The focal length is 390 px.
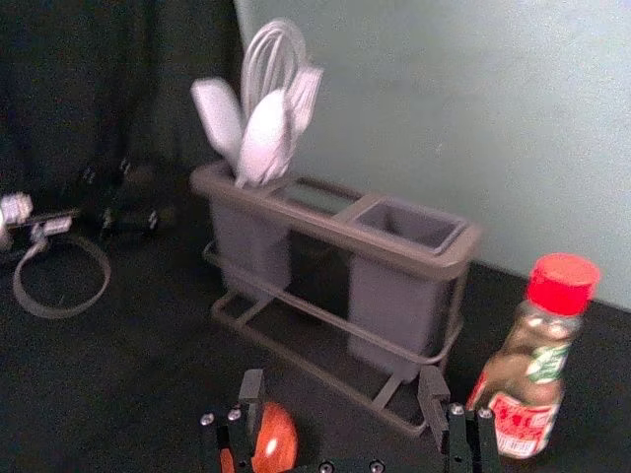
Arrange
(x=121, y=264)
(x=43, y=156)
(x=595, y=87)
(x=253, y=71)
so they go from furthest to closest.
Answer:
(x=43, y=156)
(x=595, y=87)
(x=121, y=264)
(x=253, y=71)

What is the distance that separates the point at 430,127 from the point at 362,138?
0.158 m

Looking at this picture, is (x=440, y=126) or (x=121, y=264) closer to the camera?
(x=121, y=264)

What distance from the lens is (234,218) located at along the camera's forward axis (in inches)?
13.24

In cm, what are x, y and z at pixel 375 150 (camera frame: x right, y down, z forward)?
(13.3, -19.3, 85.7)

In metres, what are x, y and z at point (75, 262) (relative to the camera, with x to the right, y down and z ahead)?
(-0.310, 0.033, 0.499)

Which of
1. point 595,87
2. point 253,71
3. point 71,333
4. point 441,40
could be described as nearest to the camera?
point 253,71

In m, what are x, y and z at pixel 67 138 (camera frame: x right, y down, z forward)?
(-0.493, -0.198, 0.767)

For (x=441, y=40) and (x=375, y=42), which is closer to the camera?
(x=441, y=40)

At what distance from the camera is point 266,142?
0.917 feet

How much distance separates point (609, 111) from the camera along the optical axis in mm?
589

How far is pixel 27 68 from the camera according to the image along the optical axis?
0.676 meters

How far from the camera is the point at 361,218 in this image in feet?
0.876

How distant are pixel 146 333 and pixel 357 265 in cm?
25.3

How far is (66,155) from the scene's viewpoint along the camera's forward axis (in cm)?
77.7

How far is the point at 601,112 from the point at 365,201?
21.18 inches

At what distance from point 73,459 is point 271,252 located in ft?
0.736

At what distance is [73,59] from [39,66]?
58mm

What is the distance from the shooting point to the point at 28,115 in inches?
27.67

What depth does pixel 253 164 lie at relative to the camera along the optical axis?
0.963ft

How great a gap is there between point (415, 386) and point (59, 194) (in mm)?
400

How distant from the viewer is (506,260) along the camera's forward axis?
0.793 metres

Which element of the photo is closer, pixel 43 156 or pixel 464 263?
pixel 464 263
